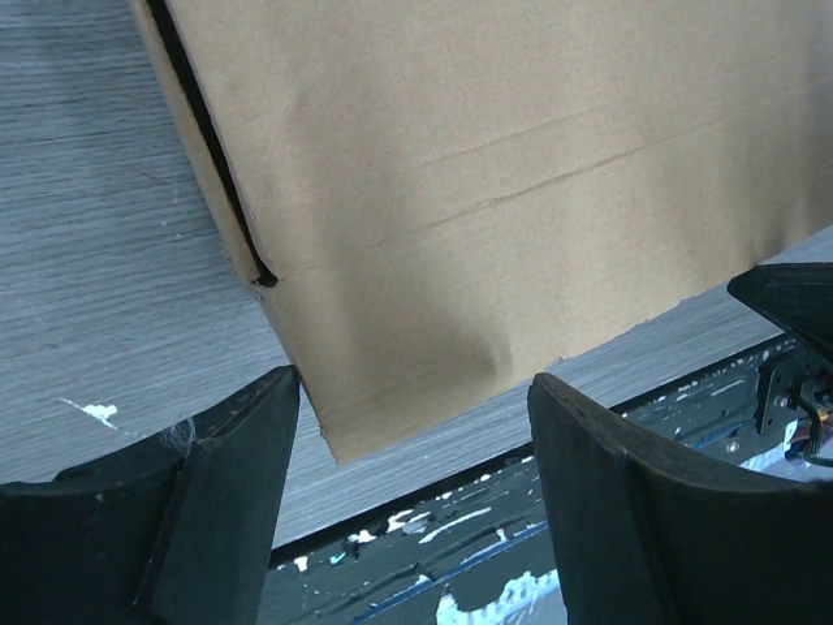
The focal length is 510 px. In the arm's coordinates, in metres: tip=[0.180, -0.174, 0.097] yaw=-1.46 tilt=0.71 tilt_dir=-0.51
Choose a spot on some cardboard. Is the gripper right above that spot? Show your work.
Cardboard: at (478, 188)
Spot straight below the gripper: (409, 372)
Gap right in the image ≈ 0.025 m
Gap up in the image ≈ 0.052 m
Image right, in the arm's axes = (cos(yaw), sin(yaw)) = (cos(-1.46), sin(-1.46)) = (0.111, -0.994)
Image up, in the arm's axes = (-sin(yaw), cos(yaw)) = (0.994, 0.111)
Move = gap right × image right + gap up × image up = 0.025 × (0.111, -0.994) + 0.052 × (0.994, 0.111) = (0.054, -0.019) m
Goal = tip + move = (0.180, -0.174) + (0.054, -0.019) = (0.234, -0.193) m
Distance to move = √(0.054² + (-0.019)²) = 0.057 m
Lined up (within 0.02 m)? 0.057 ≥ 0.02, so no
